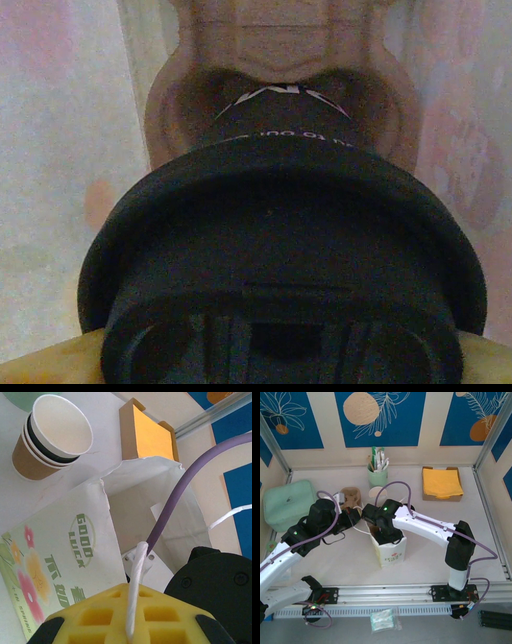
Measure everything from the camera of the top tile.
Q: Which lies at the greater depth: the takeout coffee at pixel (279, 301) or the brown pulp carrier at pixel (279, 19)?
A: The brown pulp carrier is deeper.
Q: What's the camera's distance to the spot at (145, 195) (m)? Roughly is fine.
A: The camera is 0.08 m from the spot at (145, 195).
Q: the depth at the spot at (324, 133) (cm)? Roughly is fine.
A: Its depth is about 10 cm.
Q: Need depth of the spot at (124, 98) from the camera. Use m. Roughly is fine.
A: Approximately 0.20 m.
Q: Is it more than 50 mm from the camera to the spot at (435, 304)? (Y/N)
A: Y
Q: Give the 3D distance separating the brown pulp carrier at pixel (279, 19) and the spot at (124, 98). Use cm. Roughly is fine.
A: The distance is about 9 cm.
